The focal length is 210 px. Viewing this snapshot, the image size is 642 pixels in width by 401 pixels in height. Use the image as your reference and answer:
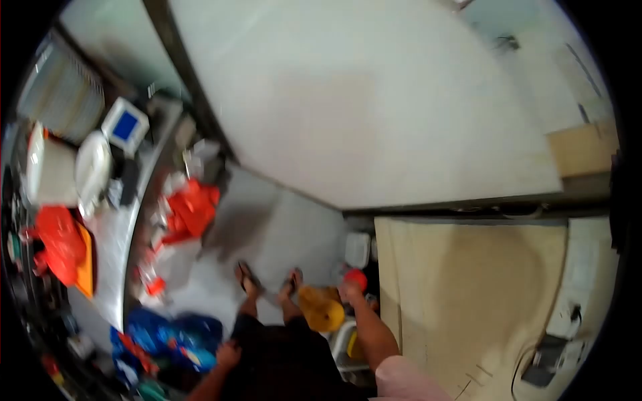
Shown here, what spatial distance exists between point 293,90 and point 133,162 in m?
0.734

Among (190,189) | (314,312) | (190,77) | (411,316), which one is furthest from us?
(314,312)

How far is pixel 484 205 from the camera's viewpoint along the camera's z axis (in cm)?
36.5

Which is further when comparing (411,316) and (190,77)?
(411,316)

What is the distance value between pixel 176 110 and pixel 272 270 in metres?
1.065

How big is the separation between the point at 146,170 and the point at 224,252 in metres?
0.914

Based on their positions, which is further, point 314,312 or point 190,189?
point 314,312

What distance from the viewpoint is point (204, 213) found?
29.07 inches

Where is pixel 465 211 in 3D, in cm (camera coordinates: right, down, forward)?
(39.8, 2.3, 42.5)

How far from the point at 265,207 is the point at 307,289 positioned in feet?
1.985

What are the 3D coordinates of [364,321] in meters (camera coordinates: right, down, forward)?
(0.147, 0.336, 0.495)

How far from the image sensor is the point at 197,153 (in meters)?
0.650

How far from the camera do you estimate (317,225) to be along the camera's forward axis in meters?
1.389

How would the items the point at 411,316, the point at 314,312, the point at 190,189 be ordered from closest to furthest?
the point at 411,316 → the point at 190,189 → the point at 314,312

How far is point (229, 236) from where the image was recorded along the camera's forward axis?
48.91 inches

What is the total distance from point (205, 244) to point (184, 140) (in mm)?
824

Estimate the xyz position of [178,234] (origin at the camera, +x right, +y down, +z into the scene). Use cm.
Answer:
(-48.8, 11.9, 62.8)

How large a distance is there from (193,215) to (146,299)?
407mm

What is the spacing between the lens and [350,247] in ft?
3.841

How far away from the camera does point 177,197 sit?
60.6 cm

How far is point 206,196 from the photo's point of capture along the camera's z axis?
0.715 metres

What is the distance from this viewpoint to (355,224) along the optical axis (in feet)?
4.690
